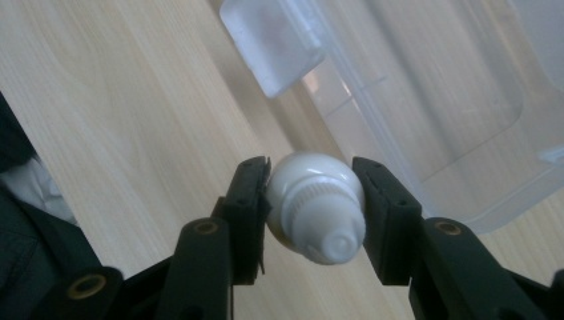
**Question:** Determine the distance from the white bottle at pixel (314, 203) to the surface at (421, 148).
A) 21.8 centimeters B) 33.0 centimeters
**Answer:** A

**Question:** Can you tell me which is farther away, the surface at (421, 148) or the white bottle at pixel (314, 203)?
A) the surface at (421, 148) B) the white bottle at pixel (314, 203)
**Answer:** A

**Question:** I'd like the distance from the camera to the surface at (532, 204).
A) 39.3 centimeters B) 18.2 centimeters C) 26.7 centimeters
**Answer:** C

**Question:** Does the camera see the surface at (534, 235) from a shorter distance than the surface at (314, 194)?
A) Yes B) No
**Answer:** B

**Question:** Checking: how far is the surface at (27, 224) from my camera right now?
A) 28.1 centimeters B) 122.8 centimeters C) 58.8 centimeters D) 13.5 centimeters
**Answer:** A

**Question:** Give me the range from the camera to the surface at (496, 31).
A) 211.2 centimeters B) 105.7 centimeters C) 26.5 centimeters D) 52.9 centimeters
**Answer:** C

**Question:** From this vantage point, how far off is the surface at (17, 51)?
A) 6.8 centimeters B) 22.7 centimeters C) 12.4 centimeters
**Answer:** B

